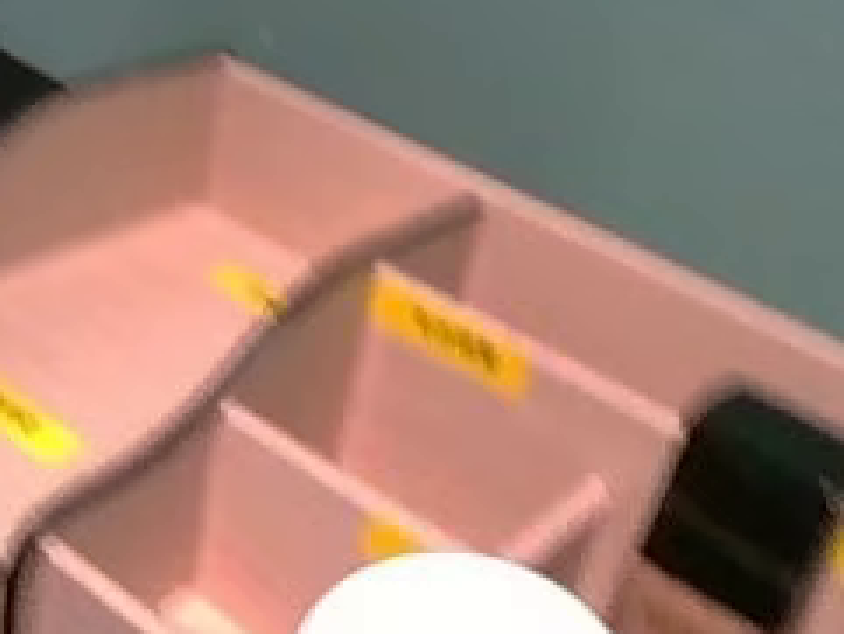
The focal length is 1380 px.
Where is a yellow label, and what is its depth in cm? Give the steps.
Location: (457, 338)
Opposite edges: (373, 295), (531, 379)
Apparent size = sqrt((531 - 373)**2 + (379 - 295)**2) = 179 px
Real size ~ 4.9 cm
Distance = focal length * real size / apparent size = 1380 * 4.9 / 179 = 37.8 cm
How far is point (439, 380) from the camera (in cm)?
37.0
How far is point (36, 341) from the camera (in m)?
0.392
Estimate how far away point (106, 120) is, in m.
0.425
